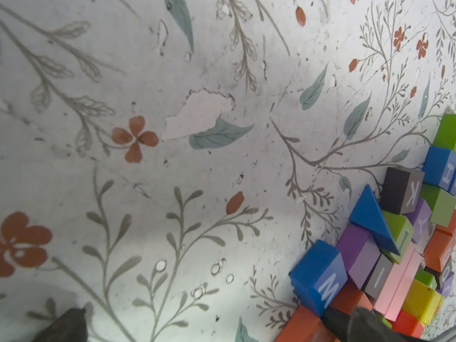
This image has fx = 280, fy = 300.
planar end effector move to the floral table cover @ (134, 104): left by 33 mm and up by 62 mm
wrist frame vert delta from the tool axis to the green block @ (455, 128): up by 5 mm
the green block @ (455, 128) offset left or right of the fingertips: right by 203 mm
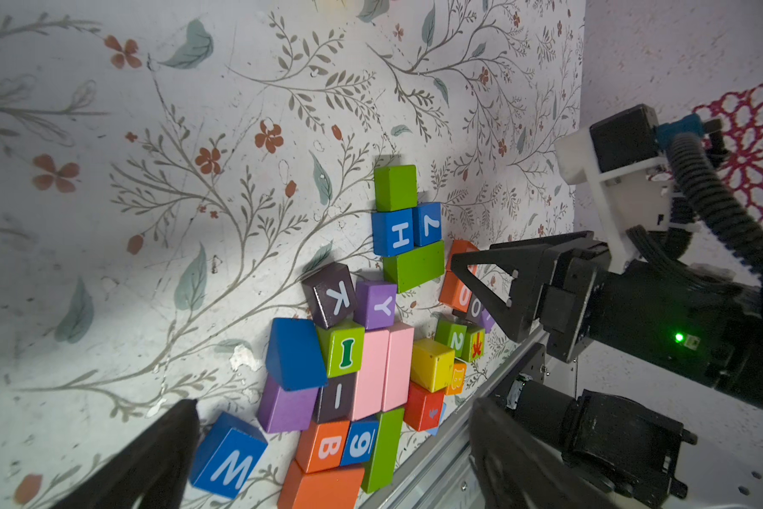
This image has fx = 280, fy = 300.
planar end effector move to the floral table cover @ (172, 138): left by 85 mm and up by 72 mm
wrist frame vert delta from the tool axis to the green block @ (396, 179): up by 38 mm
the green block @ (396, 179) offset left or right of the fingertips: right by 36 mm
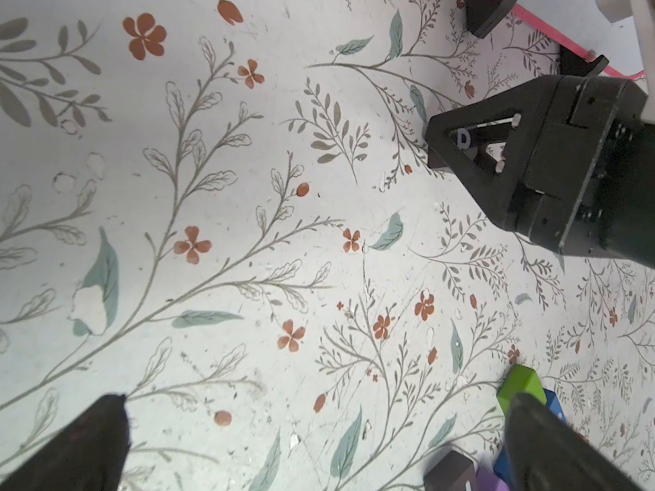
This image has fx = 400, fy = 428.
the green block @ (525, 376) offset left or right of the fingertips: right by 135 mm
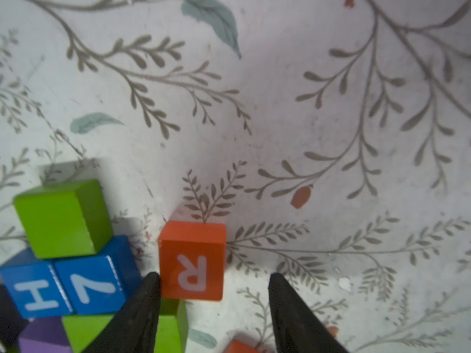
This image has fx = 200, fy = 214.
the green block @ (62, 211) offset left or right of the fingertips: left by 65 mm
